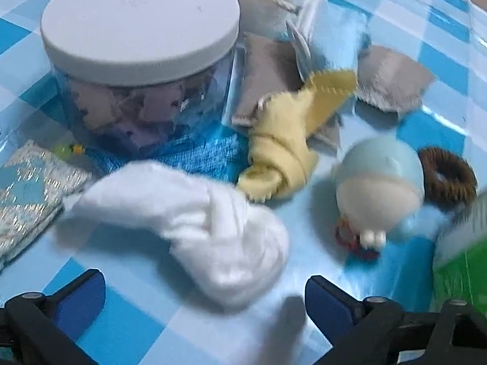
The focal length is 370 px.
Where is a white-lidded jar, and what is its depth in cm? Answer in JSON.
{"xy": [139, 50], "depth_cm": 14.1}
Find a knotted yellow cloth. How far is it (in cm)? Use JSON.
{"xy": [286, 145], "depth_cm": 17.8}
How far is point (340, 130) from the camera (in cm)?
22.0
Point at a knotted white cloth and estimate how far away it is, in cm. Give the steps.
Position in the image: (214, 229)
Edge pixels: (107, 175), (279, 277)
Span in pixels = sqrt((279 - 107)^2 + (277 - 175)^2) = 200 px
True span ≈ 8.1 cm
Depth = focal length * true span / span in pixels = 370 * 8.1 / 200 = 15.0 cm
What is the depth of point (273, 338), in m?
0.153
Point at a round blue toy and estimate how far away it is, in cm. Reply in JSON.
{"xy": [378, 184], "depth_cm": 15.5}
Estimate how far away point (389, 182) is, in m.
0.153
